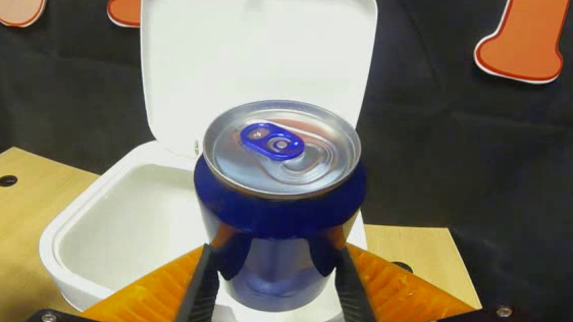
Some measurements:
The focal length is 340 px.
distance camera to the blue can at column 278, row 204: 8.9 centimeters
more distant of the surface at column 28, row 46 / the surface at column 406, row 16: The surface at column 28, row 46
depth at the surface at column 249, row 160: 9.3 centimeters
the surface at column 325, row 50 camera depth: 23.1 centimeters
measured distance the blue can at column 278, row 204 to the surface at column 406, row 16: 33.7 centimeters
